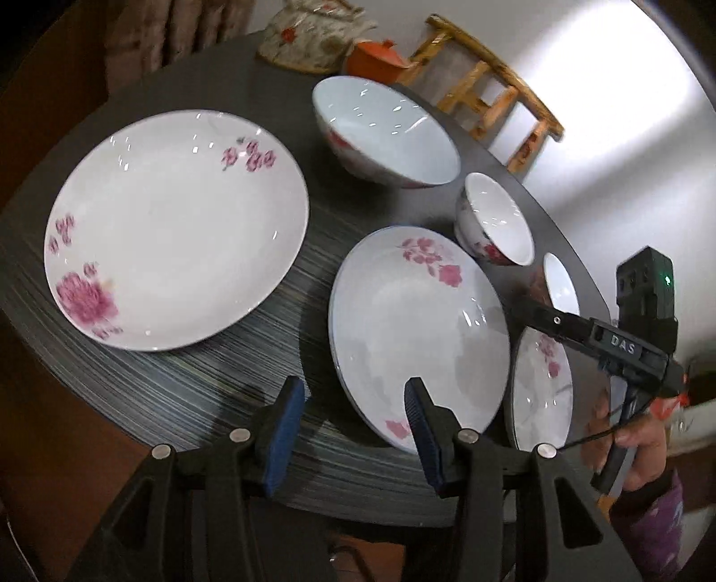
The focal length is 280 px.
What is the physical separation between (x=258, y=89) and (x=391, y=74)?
0.180 metres

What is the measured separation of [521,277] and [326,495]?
34.9cm

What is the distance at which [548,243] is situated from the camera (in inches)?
16.87

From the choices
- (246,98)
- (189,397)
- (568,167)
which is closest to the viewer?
(189,397)

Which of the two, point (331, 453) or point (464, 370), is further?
point (464, 370)

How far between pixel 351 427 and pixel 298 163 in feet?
0.712

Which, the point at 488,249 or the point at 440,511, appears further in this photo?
the point at 488,249

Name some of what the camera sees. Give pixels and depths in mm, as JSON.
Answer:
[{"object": "wooden chair", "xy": [488, 94], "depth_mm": 426}, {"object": "blue-rimmed flowered plate", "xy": [420, 335], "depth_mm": 213}]

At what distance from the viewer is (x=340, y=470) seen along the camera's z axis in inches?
6.26

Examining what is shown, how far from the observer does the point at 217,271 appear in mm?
157

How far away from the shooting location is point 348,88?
207 millimetres

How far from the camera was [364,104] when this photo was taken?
0.227 m

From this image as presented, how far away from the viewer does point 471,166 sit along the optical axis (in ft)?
1.193

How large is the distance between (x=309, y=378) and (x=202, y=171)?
170 millimetres

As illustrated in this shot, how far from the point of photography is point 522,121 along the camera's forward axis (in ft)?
1.533

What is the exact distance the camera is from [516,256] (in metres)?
0.258

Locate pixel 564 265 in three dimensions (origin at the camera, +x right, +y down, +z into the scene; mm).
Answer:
(450, -93, 451)

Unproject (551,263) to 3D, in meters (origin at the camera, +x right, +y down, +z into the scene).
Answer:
(0.273, -0.062, 0.303)
